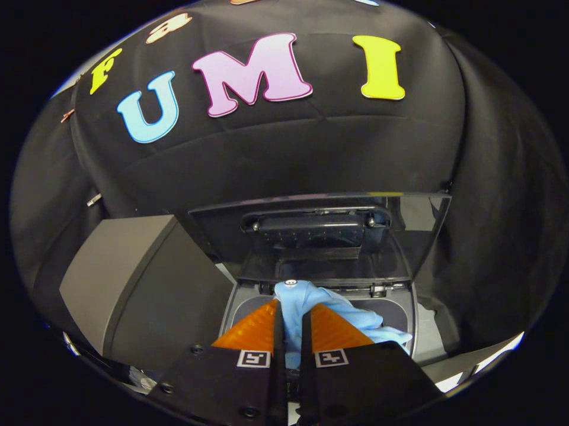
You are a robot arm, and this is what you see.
Question: If you measured straight from the point at 274,167 to the point at 287,110 with a ruler, what would you get, in millimeters? Roughly is fine. Reply in plain English.
Answer: The vector from the point at 274,167 to the point at 287,110 has a length of 255 mm.

Question: If you measured straight from the point at 392,125 to the point at 146,281 with a ruler, what would you get, in millimeters? Roughly is fine. Reply in plain English.
Answer: The vector from the point at 392,125 to the point at 146,281 has a length of 837 mm.

Question: If you measured straight from the point at 186,180 to the point at 392,93 with a ruler, what would you get, in millimeters? Roughly is fine. Reply in plain English.
Answer: The vector from the point at 186,180 to the point at 392,93 has a length of 930 mm.

Question: farther from camera: the point at 347,293 or the point at 186,180? Reply in plain English.
Answer: Seen from the camera, of the point at 347,293 and the point at 186,180 the further one is the point at 186,180.

Question: What depth does the camera see the point at 274,167 at, in millimeters? Roughly is fine. Reply in plain English.
Answer: The estimated depth of the point at 274,167 from the camera is 712 mm.

